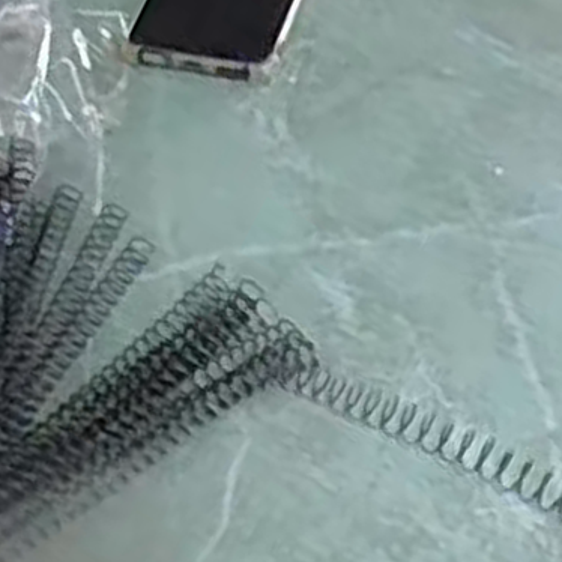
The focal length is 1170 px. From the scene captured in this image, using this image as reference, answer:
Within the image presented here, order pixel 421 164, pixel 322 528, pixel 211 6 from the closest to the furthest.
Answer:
pixel 322 528 < pixel 421 164 < pixel 211 6

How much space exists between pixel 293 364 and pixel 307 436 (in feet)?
0.11

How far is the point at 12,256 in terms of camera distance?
50.9cm

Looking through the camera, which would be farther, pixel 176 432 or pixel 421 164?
pixel 421 164

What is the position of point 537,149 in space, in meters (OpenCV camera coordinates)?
(0.123, -0.063, 0.570)

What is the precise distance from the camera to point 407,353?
491 millimetres

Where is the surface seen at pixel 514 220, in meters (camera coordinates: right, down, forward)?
(0.107, -0.028, 0.540)

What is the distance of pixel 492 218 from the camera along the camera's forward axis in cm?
54.0

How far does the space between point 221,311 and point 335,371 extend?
0.184 ft

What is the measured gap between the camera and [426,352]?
0.49 meters

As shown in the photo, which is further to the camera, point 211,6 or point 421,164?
point 211,6

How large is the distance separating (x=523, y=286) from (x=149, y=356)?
0.17m

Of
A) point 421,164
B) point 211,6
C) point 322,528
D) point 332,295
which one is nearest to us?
point 322,528

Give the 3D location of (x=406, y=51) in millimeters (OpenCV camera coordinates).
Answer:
(65, -118, 618)

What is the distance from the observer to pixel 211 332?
49.1 centimetres

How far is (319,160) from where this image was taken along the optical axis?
1.860 ft

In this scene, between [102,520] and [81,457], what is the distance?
0.088 feet

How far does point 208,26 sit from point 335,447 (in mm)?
260

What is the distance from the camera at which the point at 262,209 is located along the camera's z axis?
54.6cm

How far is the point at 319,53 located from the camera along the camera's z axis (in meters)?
0.61

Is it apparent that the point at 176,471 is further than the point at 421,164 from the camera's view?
No

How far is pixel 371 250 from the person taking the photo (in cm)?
52.9

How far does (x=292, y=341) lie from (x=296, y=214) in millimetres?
77
